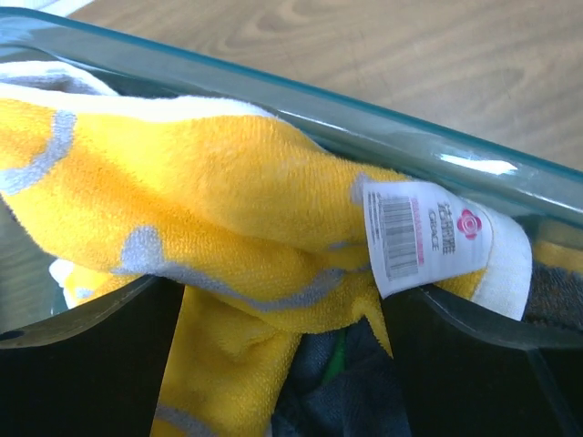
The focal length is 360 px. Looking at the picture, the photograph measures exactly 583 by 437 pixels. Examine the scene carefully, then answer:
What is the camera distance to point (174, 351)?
138 millimetres

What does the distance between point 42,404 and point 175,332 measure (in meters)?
0.074

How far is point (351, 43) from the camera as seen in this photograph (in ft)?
0.617

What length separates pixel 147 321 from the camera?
0.368ft

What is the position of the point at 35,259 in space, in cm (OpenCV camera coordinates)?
(-18.5, 2.8, 25.2)

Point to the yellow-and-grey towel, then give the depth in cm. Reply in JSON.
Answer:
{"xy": [229, 201], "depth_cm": 10.6}

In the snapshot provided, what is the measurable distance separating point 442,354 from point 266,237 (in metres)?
0.058

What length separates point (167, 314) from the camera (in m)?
0.129

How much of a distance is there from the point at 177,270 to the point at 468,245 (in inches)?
3.65

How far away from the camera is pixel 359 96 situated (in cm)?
19.0

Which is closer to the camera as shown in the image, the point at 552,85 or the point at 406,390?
the point at 406,390

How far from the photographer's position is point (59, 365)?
0.071 m

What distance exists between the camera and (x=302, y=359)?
14.8 cm

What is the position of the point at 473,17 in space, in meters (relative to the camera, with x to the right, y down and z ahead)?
(0.088, -0.100, 0.173)

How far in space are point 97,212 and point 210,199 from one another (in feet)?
0.113

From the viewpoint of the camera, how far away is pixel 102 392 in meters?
0.087

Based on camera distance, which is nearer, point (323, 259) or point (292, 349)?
point (323, 259)

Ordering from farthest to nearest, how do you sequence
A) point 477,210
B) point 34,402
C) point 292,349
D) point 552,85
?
point 552,85
point 292,349
point 477,210
point 34,402
